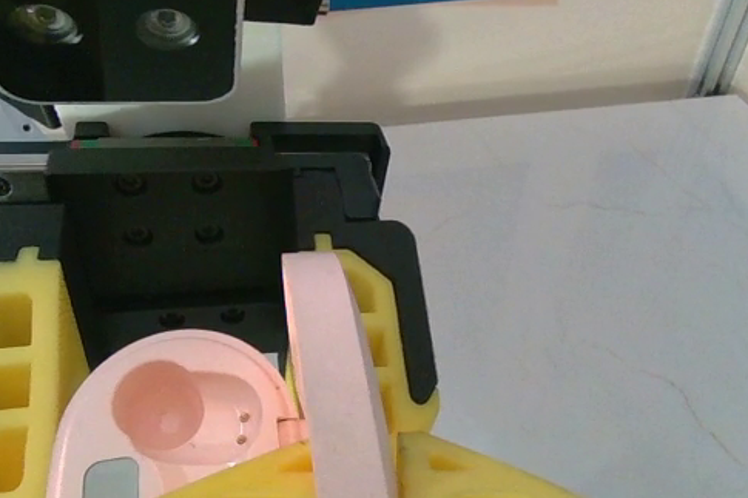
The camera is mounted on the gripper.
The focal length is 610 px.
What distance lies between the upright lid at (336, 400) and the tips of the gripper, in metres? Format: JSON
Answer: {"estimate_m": 0.029}
